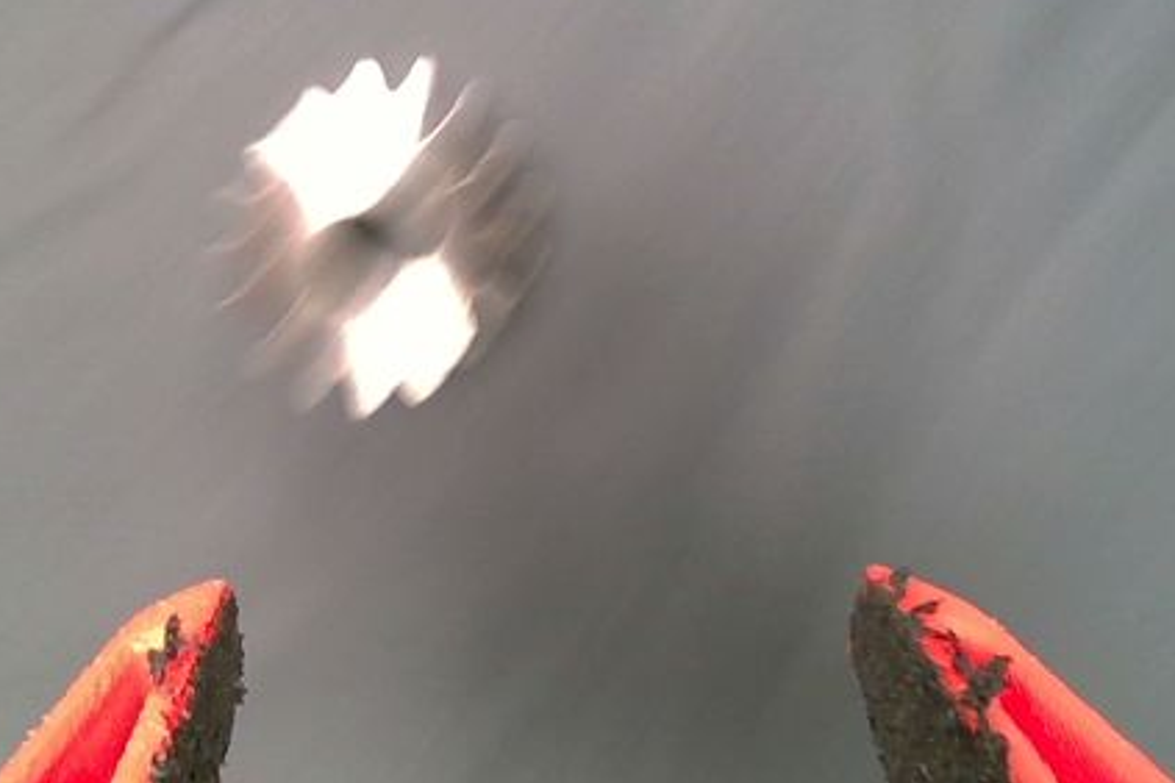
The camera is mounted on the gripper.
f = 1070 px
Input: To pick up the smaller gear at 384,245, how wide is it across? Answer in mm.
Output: I'd estimate 65 millimetres.
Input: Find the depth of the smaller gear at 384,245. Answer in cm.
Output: Around 20.7 centimetres.
